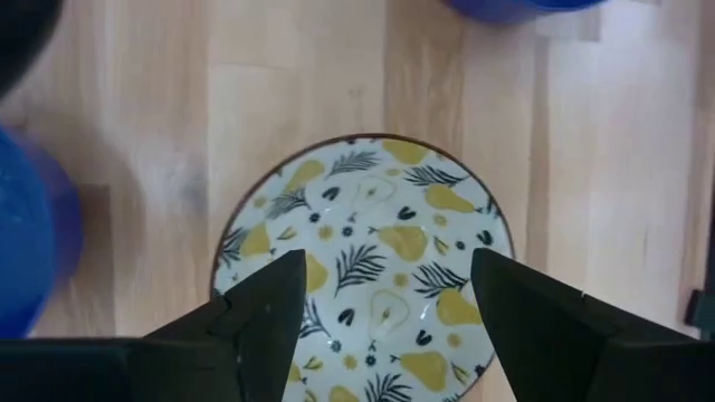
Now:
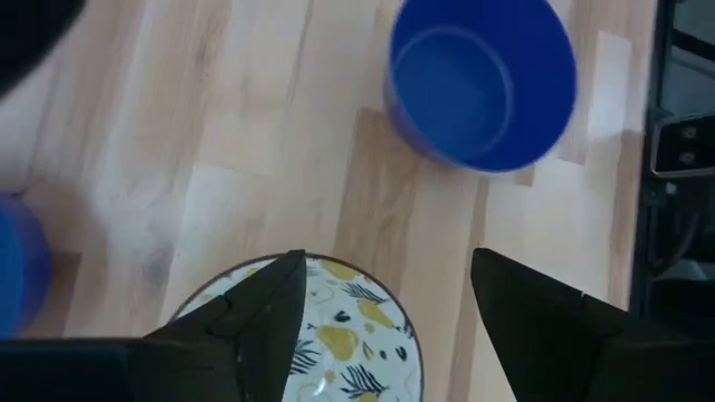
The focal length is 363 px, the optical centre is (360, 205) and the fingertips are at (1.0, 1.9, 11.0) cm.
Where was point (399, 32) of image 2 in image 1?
out of view
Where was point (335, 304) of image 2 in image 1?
[398, 199]
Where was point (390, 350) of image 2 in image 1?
[470, 238]
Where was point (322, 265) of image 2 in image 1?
[384, 146]
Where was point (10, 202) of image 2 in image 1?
[19, 140]
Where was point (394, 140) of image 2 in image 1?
[433, 3]
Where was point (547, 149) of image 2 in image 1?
out of view
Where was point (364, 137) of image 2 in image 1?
[399, 7]
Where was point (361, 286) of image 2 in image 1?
[432, 167]
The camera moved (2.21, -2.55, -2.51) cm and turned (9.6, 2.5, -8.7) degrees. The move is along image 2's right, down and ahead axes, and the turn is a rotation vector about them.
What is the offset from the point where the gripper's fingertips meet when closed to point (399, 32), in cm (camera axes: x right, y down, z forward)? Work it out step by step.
Same point in image 1: out of view, so can't triangulate
Estimated depth ~ 21.8 cm
Right of the camera = (x - centre x) * depth / focal length = (399 - 360) * 21.8 / 363 = 2.3 cm
Down from the camera = (y - centre y) * depth / focal length = (32 - 205) * 21.8 / 363 = -10.4 cm
From the fingertips = (right, down, depth) - fingertips = (2.3, -10.4, 21.8) - (1.0, 1.9, 11.0) = (1.3, -12.3, 10.8) cm
Between the fingers? no
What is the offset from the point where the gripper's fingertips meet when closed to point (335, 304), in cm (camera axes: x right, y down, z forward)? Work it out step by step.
Same point in image 1: (398, 199)
Lens distortion: small
Without the rotation = (398, 199) rotated by (-9.6, -2.5, 8.7) degrees = (378, 265)
Shift in x = 378 - 335 = 43 px
Pixels from centre = 378 - 360 = 18 px
Depth = (focal length * move right - pixels from centre * move ahead) / shift = (363 * 2.21 - 18 * (-2.51)) / 43 = (802.23 - (-45.18)) / 43 = 847.41 / 43 = 19.7 cm
Right of the camera = (x - centre x) * depth / focal length = (335 - 360) * 19.7 / 363 = -1.4 cm
Down from the camera = (y - centre y) * depth / focal length = (304 - 205) * 19.7 / 363 = 5.4 cm
From the fingertips = (right, down, depth) - fingertips = (-1.4, 5.4, 19.7) - (1.0, 1.9, 11.0) = (-2.4, 3.5, 8.7) cm
Between the fingers? no
